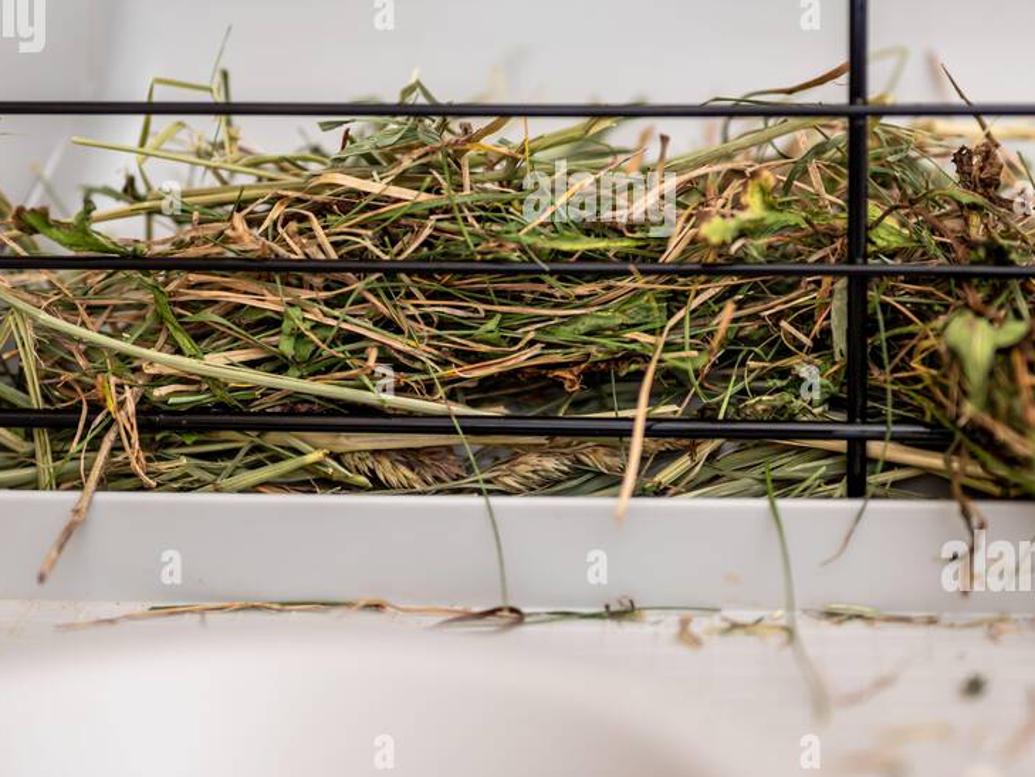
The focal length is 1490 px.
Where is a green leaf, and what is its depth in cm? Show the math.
Pixel: (68, 230)
Opposite edges: (13, 215), (129, 249)
Apparent span = √((129 - 13)² + (249 - 215)²) = 121 px
True span ≈ 2.2 cm
Distance = focal length × true span / apparent span = 1490 × 2.2 / 121 = 27.1 cm
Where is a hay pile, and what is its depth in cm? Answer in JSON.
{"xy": [582, 340], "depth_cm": 26.7}
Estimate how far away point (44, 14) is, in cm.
35.7
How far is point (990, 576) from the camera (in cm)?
24.3
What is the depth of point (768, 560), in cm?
24.5
